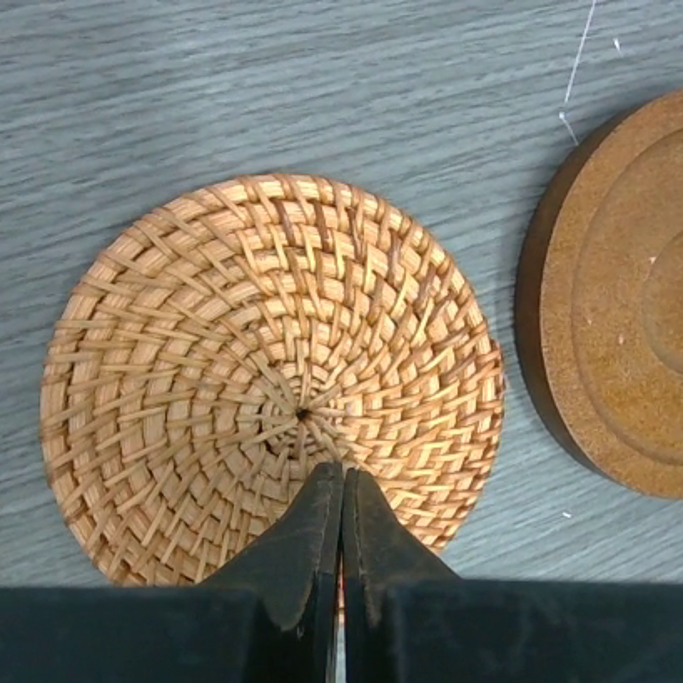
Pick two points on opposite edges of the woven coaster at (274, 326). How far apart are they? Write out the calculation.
Real size ~ 10.1 cm
Edges: (42, 404), (495, 342)
Size in pixels = sqrt((495 - 42)**2 + (404 - 342)**2) = 457 px
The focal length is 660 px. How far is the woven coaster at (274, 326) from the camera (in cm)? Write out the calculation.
Distance from the camera = focal length * real size / size in pixels = 660 * 10.1 / 457 = 14.6 cm
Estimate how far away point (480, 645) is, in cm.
3.3
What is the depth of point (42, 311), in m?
0.133
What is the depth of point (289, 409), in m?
0.148
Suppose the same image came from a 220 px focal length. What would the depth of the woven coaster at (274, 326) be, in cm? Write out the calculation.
Distance from the camera = focal length * real size / size in pixels = 220 * 10.1 / 457 = 4.9 cm
